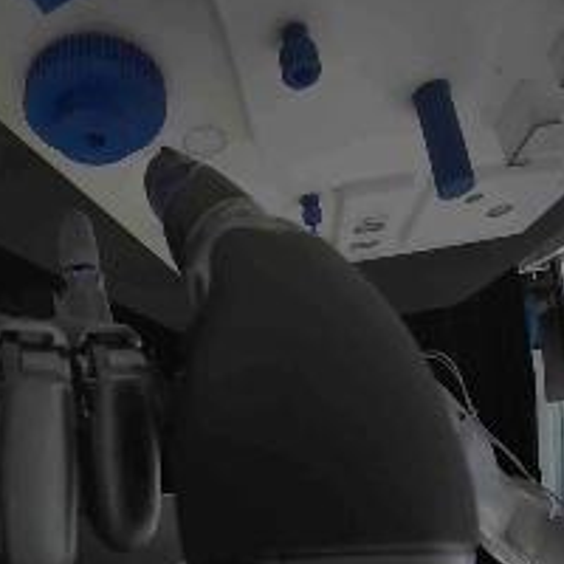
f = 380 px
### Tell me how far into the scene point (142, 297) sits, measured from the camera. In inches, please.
Approx. 18 in

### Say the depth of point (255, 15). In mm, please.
Approx. 111 mm

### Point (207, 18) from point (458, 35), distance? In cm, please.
Approx. 9 cm

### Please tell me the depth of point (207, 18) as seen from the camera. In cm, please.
Approx. 12 cm

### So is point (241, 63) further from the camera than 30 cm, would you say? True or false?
False

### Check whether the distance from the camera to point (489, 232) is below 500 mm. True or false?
True

